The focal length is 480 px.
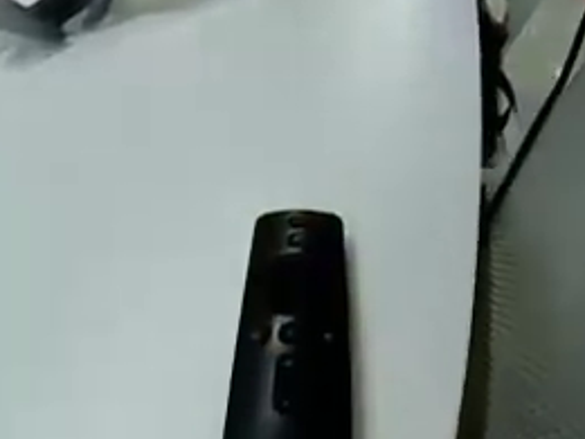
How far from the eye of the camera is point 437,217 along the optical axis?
22.2cm

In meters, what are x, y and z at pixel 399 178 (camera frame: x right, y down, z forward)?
(0.057, -0.022, 0.249)

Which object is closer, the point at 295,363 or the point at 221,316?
the point at 295,363

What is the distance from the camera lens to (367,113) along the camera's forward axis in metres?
0.308

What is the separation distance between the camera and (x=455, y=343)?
163mm

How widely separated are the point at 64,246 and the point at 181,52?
0.261 metres

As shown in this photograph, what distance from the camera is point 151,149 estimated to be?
10.88 inches

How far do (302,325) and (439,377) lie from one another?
0.186 feet

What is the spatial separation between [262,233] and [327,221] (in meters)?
0.025

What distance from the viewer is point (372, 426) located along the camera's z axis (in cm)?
14.1

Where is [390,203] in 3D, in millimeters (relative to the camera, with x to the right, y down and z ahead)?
(48, -8, 232)

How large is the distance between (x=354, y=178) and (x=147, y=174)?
0.113m

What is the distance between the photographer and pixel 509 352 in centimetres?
17.0

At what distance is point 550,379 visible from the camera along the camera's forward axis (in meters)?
0.145

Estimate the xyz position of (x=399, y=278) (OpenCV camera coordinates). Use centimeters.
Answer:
(4.4, 2.4, 19.2)

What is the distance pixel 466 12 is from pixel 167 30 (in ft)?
1.260

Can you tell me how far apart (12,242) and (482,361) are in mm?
231

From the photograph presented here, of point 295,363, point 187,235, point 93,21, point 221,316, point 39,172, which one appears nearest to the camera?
point 295,363

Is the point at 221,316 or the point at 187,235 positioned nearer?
the point at 221,316

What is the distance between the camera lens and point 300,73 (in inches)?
14.32

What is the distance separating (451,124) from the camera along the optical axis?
0.300 metres

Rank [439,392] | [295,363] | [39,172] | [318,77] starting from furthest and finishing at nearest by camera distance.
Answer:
[318,77]
[39,172]
[439,392]
[295,363]

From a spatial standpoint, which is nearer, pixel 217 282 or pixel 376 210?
pixel 217 282
